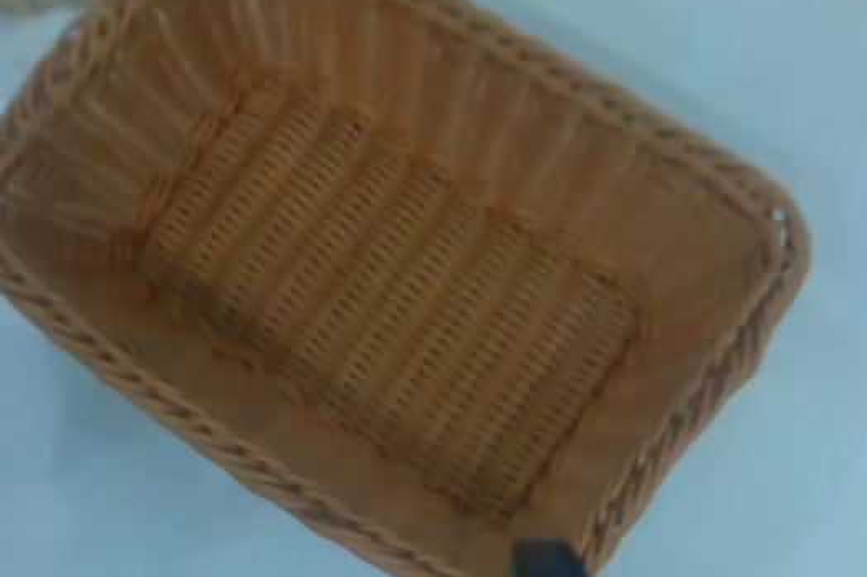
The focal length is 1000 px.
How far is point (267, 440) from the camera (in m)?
0.39
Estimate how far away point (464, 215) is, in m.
0.47
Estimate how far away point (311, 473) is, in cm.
38.3
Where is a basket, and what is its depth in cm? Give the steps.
Position in the image: (222, 452)
Edges: (46, 56), (689, 442)
Span in pixels = sqrt((689 - 46)**2 + (442 - 56)**2) = 750 px
True span ~ 29.1 cm
Distance from the camera = focal length * true span / span in pixels = 1000 * 29.1 / 750 = 38.8 cm
